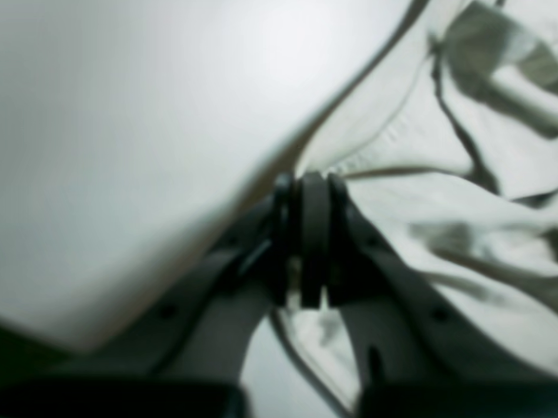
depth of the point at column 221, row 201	12.6 centimetres
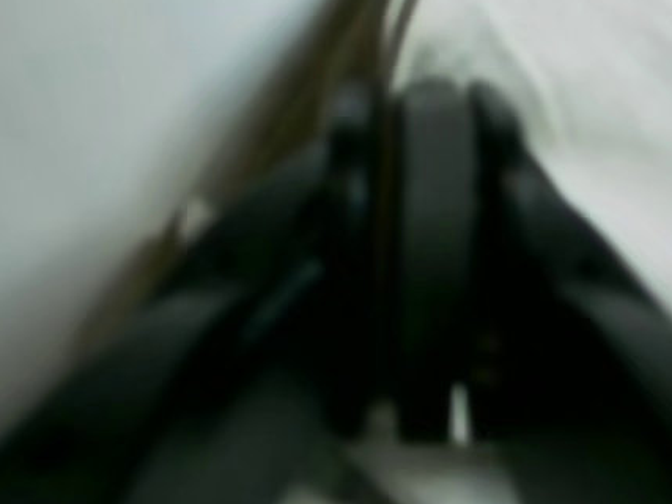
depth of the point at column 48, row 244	15.1 centimetres
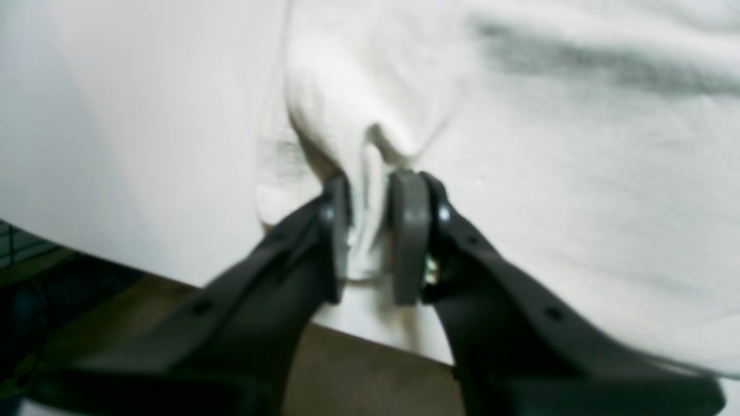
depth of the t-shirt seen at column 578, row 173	10.1 centimetres
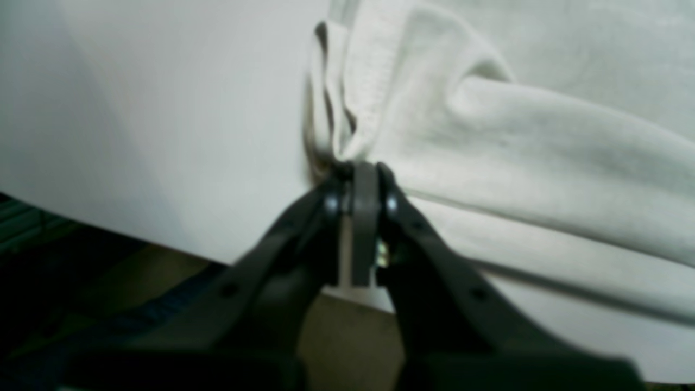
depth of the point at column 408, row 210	9.5 centimetres
